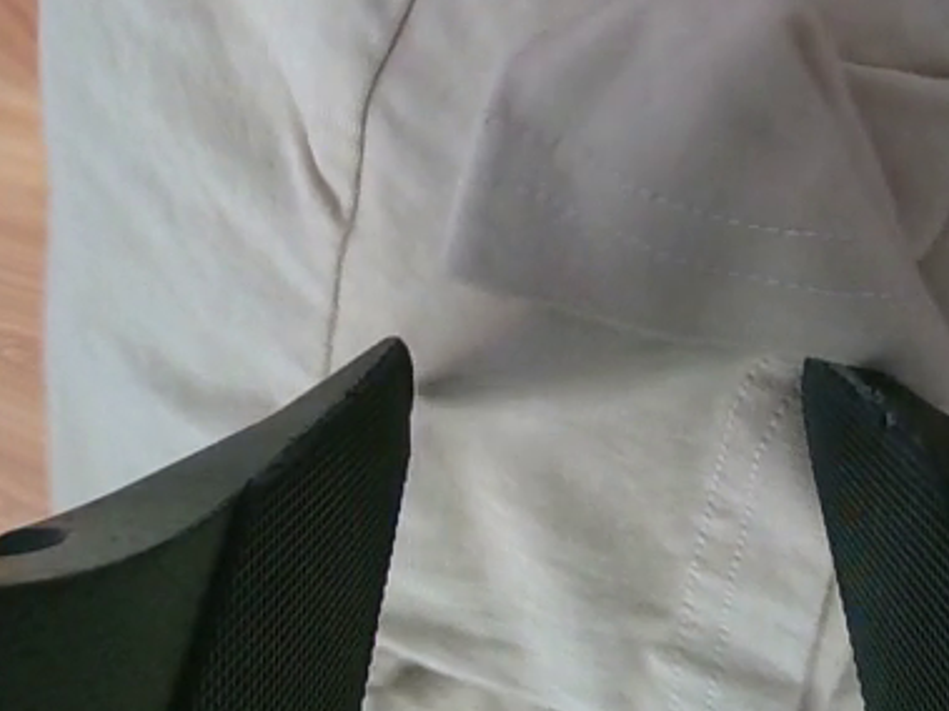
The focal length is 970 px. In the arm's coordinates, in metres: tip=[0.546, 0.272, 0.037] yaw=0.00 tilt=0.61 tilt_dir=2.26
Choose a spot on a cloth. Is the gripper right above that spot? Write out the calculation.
Cloth: at (509, 18)
Where the gripper would land: (610, 353)
Error right in the image ≈ -0.018 m
Error up in the image ≈ 0.049 m
Image right, in the arm's axes = (cos(yaw), sin(yaw)) = (cos(0.00), sin(0.00)) = (1.000, 0.000)
Image up, in the arm's axes = (-sin(yaw), cos(yaw)) = (0.000, 1.000)
Move = error right × image right + error up × image up = -0.018 × (1.000, 0.000) + 0.049 × (0.000, 1.000) = (-0.018, 0.049) m
New position = tip + move = (0.546, 0.272) + (-0.018, 0.049) = (0.528, 0.321) m
Distance to move = √((-0.018)² + 0.049²) = 0.052 m
Lined up (within 0.02 m)? 0.052 ≥ 0.02, so no
